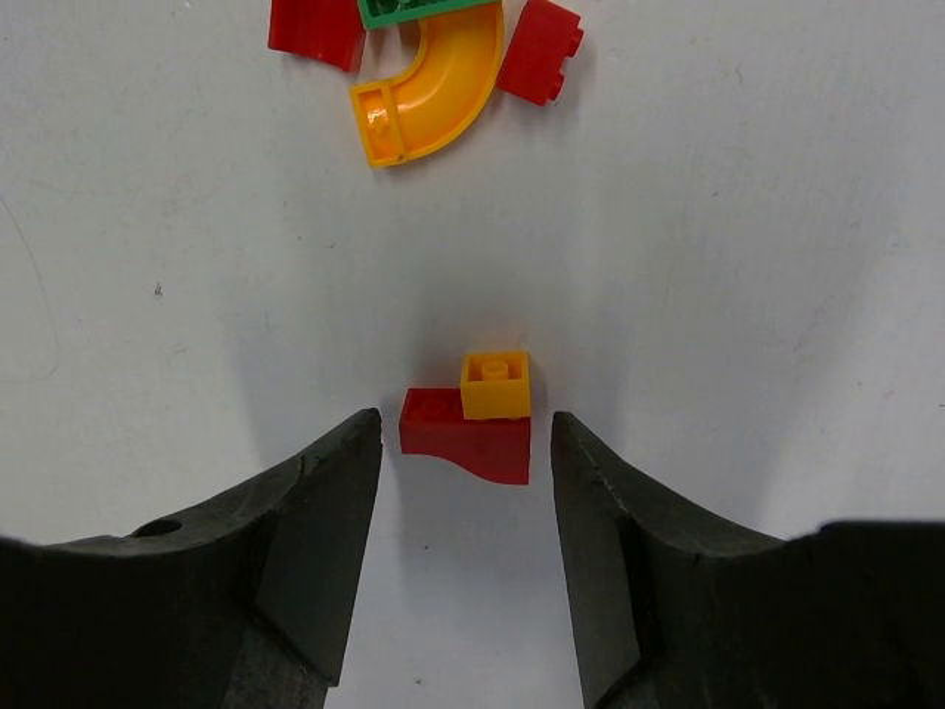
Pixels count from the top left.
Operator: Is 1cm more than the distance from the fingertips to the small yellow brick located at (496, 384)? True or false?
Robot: false
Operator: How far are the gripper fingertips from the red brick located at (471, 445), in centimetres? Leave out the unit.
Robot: 1.0
